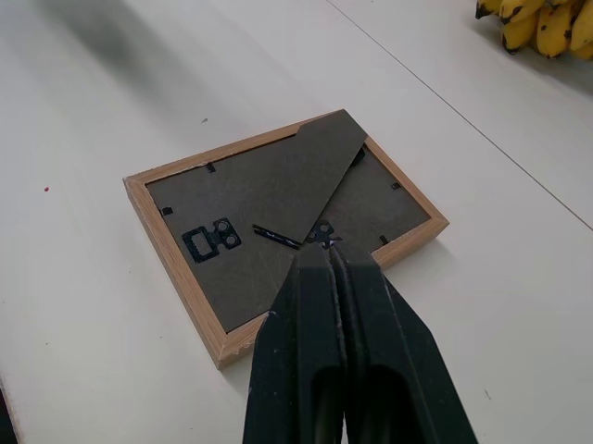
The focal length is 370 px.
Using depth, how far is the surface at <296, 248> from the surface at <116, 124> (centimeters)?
approx. 16.2 cm
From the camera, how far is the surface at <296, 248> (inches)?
approx. 8.0 in
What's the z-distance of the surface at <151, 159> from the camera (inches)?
approx. 9.7 in
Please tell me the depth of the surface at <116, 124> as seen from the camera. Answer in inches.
approx. 10.1 in
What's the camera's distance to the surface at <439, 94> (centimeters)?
approx. 36.1 cm
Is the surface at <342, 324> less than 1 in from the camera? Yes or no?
no
